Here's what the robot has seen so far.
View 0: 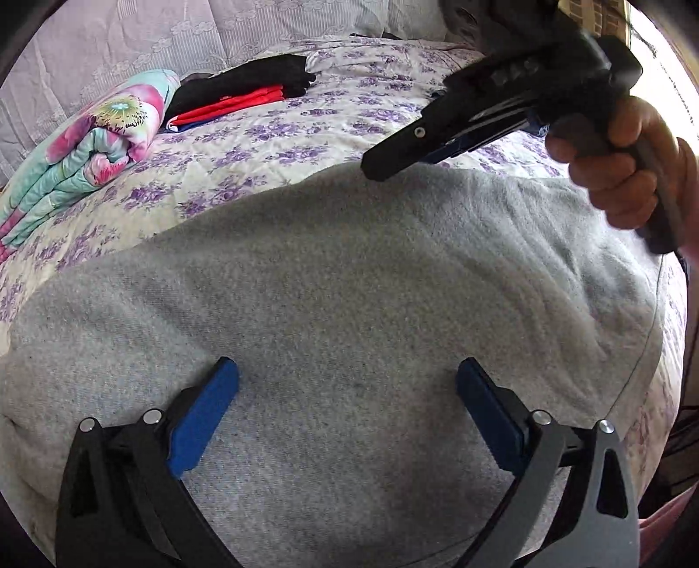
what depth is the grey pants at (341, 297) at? 12.9 cm
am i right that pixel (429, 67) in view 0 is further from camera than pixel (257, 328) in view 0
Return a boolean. true
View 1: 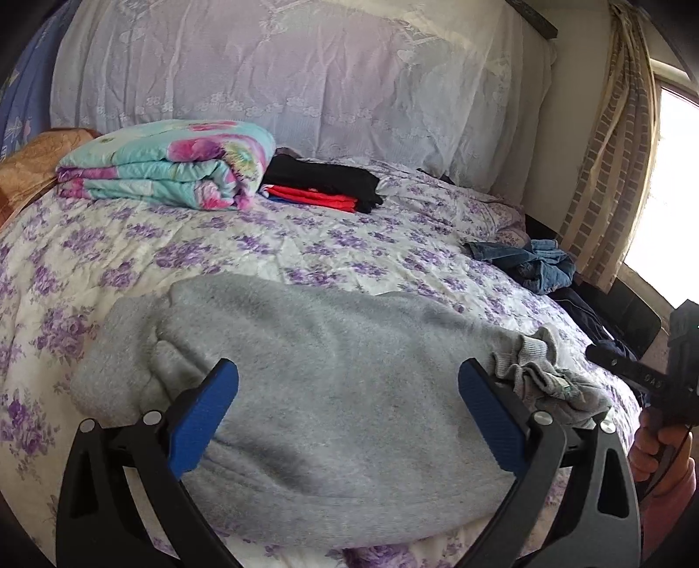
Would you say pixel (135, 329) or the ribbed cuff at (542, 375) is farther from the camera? the ribbed cuff at (542, 375)
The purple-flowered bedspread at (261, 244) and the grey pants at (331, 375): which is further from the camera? the purple-flowered bedspread
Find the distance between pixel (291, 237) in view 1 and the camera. 40.5 cm
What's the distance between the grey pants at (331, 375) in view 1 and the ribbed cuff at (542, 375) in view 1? 19.0 cm
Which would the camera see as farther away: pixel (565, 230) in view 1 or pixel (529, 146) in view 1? pixel (529, 146) in view 1
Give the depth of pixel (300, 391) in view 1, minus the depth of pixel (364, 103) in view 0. -22.5 cm
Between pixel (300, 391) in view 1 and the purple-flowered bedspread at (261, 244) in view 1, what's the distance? 23.8 cm
